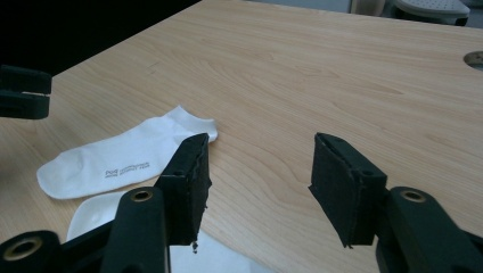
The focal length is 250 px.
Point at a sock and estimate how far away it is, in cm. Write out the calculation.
Location: (113, 163)
Endpoints: (43, 190), (213, 122)
Size in the image = √((213 - 43)² + (190 - 122)²) = 183 px
Actual size ≈ 17.2 cm
Distance = focal length × actual size / size in the image = 250 × 17.2 / 183 = 23.5 cm
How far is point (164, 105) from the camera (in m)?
0.318
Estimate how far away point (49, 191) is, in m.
0.230
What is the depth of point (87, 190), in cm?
22.7
